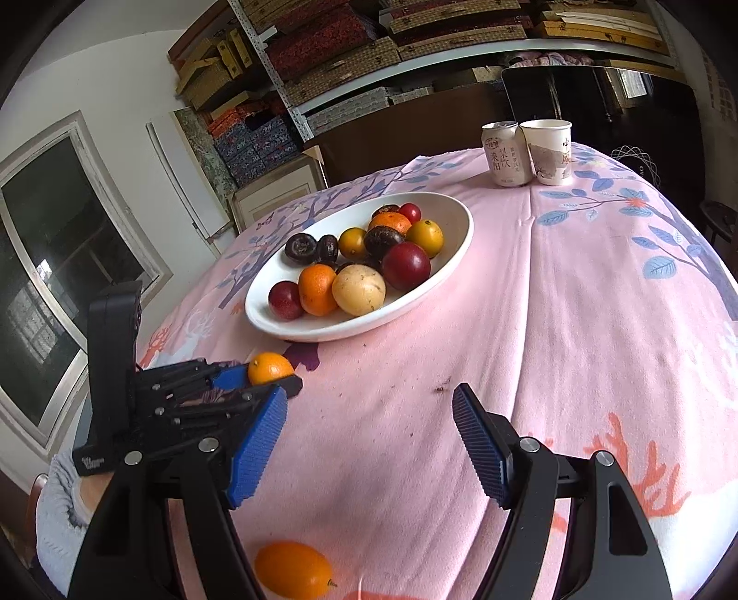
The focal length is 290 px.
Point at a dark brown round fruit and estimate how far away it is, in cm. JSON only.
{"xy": [380, 238], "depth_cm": 24.4}
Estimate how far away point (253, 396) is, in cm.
17.3
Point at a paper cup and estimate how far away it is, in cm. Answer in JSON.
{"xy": [547, 136], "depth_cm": 24.5}
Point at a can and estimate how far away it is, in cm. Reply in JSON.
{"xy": [503, 140], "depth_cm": 29.2}
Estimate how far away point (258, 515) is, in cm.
14.3
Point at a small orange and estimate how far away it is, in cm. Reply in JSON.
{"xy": [316, 280], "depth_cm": 23.8}
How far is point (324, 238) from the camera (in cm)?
31.1
